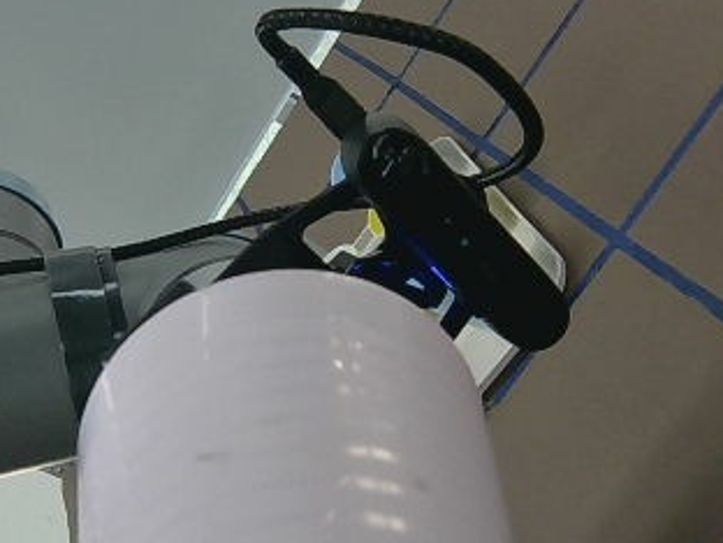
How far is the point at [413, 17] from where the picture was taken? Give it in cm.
125.5 cm from the camera.

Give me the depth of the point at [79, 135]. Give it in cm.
The depth is 192.9 cm.

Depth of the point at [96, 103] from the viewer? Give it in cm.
It's 190.8 cm away.

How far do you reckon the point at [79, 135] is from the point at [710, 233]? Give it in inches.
Best guess: 56.4 in.

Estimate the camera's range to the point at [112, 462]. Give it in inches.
Roughly 6.7 in from the viewpoint.

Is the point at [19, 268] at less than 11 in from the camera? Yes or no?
No

